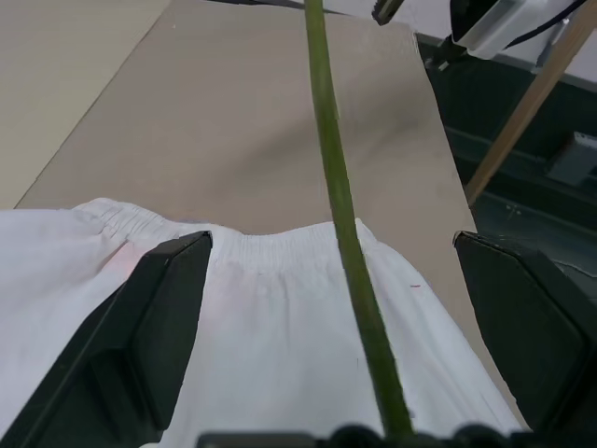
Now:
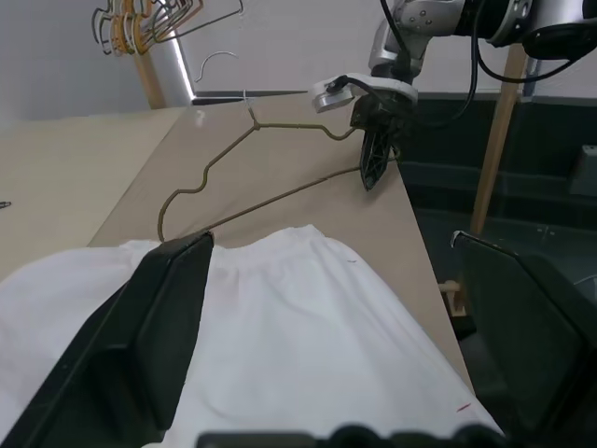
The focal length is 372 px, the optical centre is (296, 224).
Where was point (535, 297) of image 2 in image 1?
on the gripper
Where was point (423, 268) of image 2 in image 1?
hidden
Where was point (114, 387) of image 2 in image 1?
on the gripper
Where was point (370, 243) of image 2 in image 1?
[428, 254]
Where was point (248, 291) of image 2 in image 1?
[277, 307]
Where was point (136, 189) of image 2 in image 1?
[106, 114]
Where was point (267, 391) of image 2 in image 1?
out of view
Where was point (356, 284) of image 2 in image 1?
[419, 317]
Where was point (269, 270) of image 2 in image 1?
[302, 277]
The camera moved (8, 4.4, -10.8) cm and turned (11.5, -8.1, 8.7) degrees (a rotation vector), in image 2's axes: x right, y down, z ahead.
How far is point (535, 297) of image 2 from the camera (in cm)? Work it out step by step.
In image 1: it moves with the camera, so can't triangulate
Estimated depth ≈ 7.2 cm
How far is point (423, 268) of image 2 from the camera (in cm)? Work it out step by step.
In image 1: hidden, so can't triangulate
Estimated depth ≈ 34.5 cm
